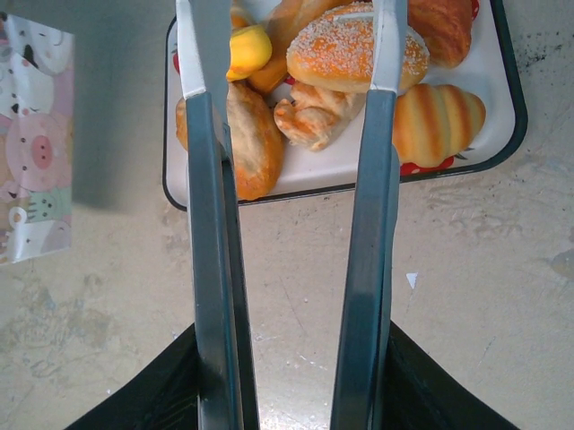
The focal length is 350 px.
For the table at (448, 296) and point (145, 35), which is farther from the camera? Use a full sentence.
In terms of distance to the camera, between the table at (448, 296) and point (145, 35) the larger belongs to point (145, 35).
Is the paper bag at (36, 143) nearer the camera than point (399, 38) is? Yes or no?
no
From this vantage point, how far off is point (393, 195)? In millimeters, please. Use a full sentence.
Point (393, 195) is at a depth of 87 millimeters.
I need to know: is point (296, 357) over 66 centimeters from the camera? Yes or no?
no
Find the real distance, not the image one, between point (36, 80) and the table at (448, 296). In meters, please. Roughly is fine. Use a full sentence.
Measured point to point, point (36, 80) and the table at (448, 296) are 0.41 meters apart.
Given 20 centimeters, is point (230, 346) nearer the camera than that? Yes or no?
yes
